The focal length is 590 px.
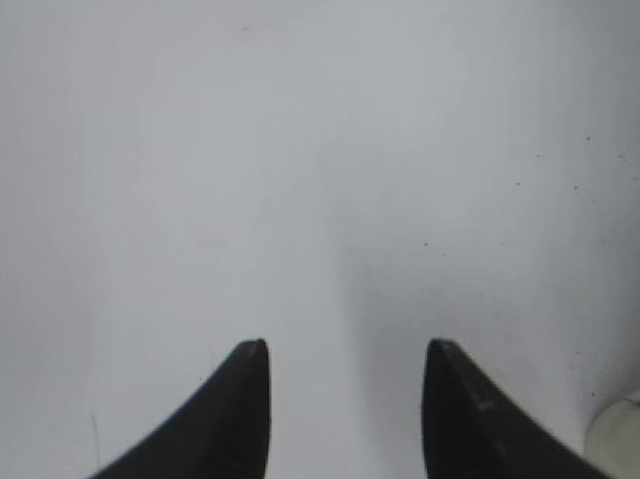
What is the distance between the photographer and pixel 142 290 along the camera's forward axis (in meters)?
0.294

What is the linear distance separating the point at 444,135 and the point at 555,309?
10.9 cm

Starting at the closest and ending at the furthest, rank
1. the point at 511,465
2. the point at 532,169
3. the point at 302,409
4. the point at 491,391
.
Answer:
1. the point at 511,465
2. the point at 491,391
3. the point at 302,409
4. the point at 532,169

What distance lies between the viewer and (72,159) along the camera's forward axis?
0.315 metres

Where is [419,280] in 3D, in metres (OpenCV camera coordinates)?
(0.050, 0.021, 0.298)

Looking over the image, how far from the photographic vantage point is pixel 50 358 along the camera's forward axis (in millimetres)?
283

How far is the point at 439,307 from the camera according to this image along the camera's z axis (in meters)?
0.294

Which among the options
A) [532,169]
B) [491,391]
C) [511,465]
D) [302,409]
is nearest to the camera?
[511,465]

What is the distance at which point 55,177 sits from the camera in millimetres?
312

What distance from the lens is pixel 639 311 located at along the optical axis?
295 mm

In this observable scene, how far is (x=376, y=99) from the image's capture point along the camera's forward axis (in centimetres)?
32.9

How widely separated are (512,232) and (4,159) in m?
0.269

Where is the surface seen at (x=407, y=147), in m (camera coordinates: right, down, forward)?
(0.048, -0.051, 0.320)

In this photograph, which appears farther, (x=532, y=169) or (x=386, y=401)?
(x=532, y=169)

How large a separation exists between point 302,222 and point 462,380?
21.2 centimetres

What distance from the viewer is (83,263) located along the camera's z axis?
11.71 inches

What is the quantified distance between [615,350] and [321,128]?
7.41 inches

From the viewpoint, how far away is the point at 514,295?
29.6cm

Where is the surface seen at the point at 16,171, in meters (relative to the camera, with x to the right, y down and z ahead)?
(-0.158, -0.036, 0.312)

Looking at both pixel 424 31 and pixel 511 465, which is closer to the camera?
pixel 511 465

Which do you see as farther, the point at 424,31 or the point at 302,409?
the point at 424,31

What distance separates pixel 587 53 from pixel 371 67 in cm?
12.8

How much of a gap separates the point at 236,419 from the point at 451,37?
0.306 meters
